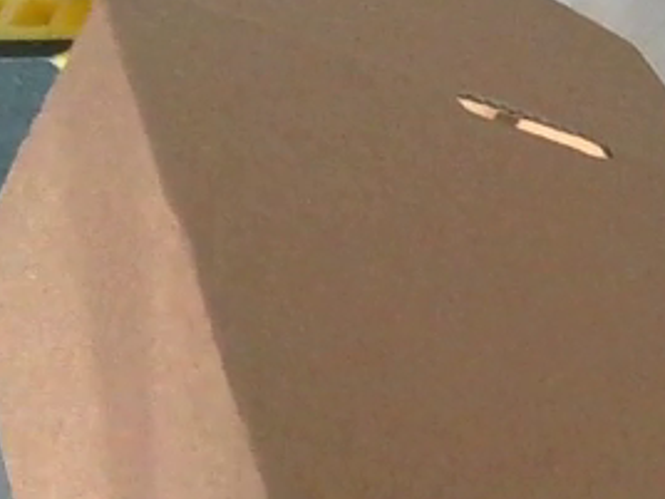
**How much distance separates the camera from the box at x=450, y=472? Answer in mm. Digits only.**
97

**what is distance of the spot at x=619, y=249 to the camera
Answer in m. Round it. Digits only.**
0.15

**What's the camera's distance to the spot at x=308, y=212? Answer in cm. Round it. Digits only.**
11

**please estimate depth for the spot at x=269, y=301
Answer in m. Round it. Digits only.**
0.10

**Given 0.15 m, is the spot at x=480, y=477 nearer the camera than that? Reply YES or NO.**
YES

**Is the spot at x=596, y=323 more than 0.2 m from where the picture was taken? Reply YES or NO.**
NO

